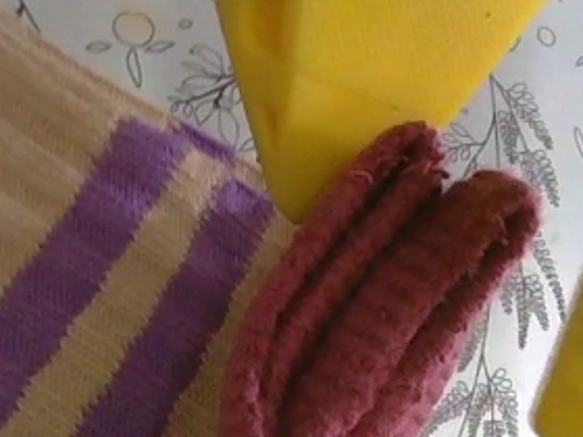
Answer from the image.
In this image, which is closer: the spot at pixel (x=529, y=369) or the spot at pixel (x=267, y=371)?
the spot at pixel (x=267, y=371)

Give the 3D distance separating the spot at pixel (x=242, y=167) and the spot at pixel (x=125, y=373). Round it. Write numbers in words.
two inches

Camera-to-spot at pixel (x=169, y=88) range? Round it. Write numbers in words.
seven inches

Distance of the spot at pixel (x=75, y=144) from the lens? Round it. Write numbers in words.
five inches

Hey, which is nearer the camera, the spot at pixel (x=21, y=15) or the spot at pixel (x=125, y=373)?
the spot at pixel (x=125, y=373)

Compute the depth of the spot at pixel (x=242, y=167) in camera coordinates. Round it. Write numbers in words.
six inches

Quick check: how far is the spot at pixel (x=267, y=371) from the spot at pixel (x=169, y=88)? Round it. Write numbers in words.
three inches

